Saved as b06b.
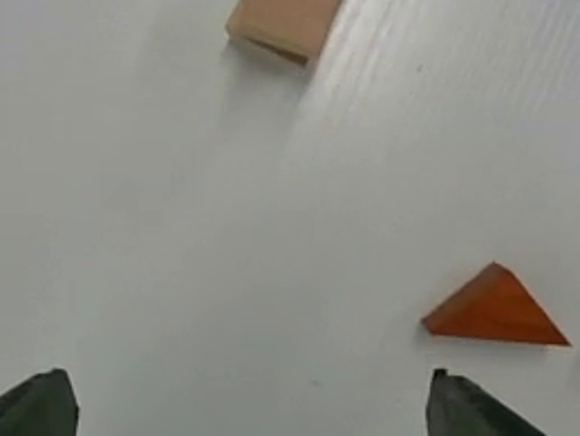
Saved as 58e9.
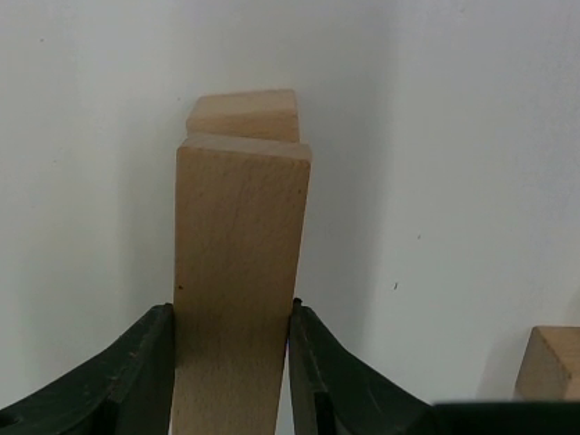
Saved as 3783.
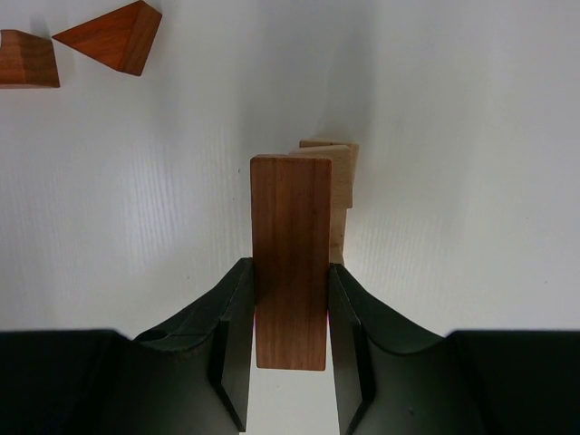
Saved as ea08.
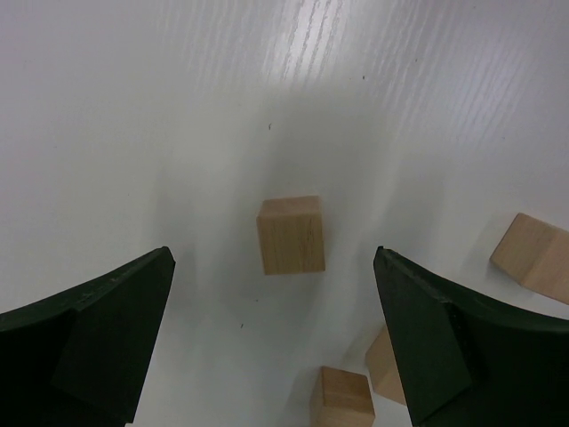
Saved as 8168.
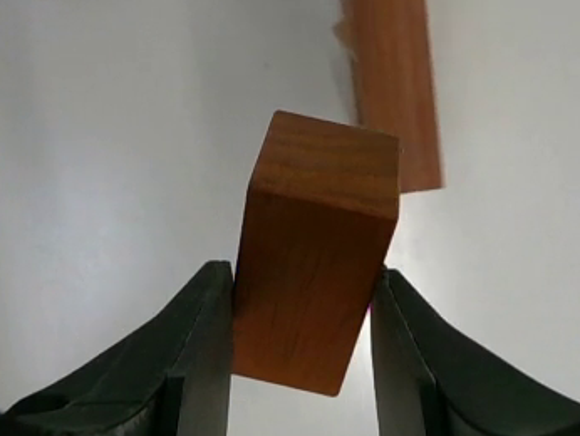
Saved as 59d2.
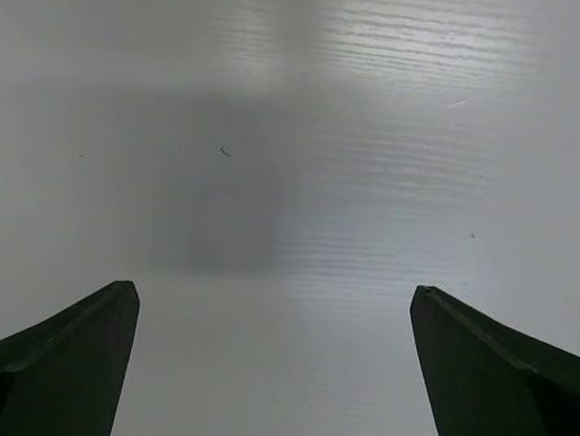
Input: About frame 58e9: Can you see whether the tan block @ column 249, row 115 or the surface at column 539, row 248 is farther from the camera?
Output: the surface at column 539, row 248
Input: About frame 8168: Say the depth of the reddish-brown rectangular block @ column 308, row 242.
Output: 5.2 inches
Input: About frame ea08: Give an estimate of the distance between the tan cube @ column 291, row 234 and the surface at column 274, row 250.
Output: 0.4 inches
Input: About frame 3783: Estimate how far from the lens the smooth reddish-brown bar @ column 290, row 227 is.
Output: 5.2 inches
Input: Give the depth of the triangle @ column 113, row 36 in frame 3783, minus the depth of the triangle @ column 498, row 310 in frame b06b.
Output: -6.1 inches
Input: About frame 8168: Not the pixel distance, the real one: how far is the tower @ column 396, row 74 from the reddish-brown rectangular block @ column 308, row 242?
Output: 5.9 inches
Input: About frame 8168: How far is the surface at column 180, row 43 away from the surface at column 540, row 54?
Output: 7.6 inches
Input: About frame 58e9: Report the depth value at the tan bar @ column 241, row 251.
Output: 5.0 inches
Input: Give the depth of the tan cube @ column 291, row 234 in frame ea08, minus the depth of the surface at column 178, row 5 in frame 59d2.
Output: -3.0 inches
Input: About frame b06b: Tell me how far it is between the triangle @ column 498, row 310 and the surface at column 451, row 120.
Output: 3.3 inches
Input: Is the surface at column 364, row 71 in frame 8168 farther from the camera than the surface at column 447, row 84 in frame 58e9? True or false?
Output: true
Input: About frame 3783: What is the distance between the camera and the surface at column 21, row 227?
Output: 10.5 inches
